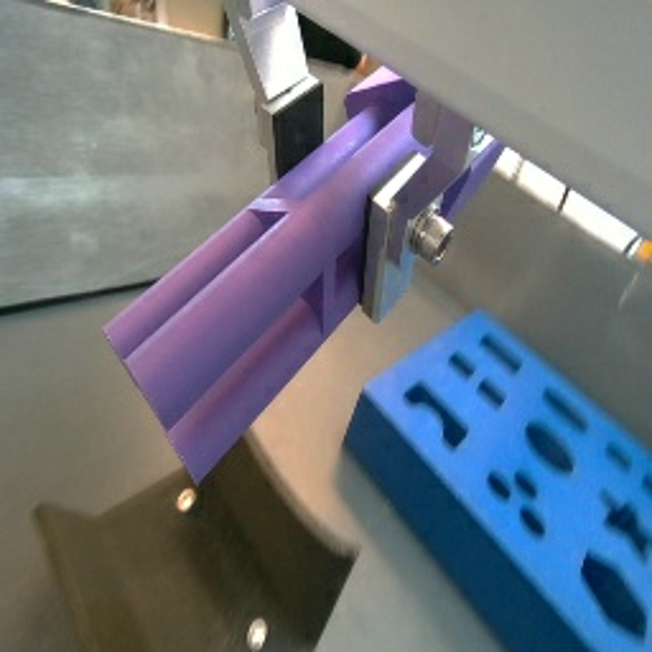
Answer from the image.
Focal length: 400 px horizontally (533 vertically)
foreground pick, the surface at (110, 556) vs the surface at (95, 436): The surface at (110, 556)
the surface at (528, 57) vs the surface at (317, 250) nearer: The surface at (528, 57)
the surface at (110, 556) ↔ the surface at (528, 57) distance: 0.251 metres
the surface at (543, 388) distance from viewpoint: 0.399 metres
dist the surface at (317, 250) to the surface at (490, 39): 0.054 metres
